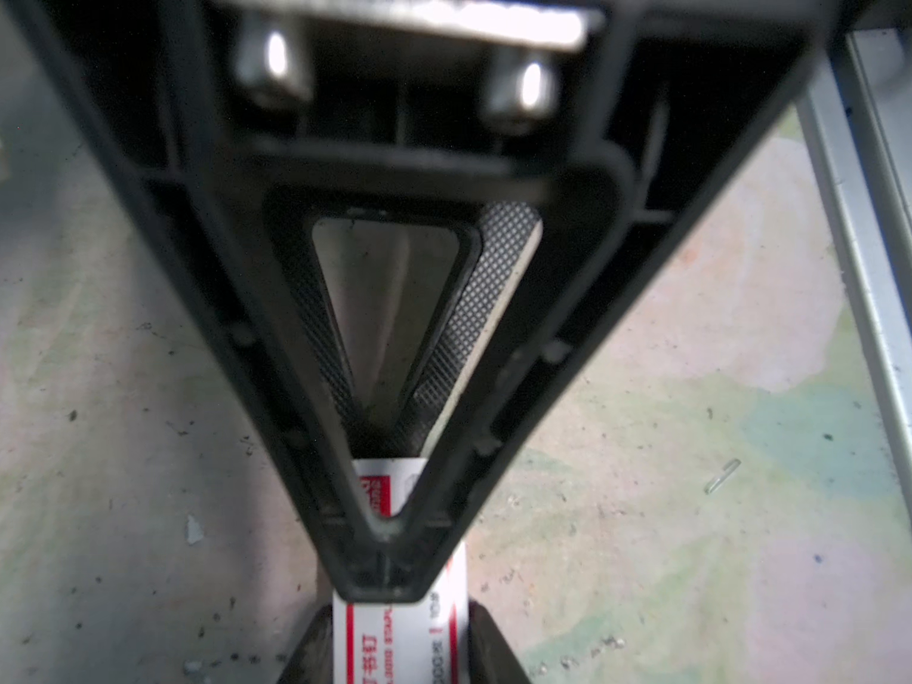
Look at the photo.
Prompt: What depth would a depth sensor at the camera report for the red-and-white box at 400,645 in inches? A rough figure will do.
Response: 3

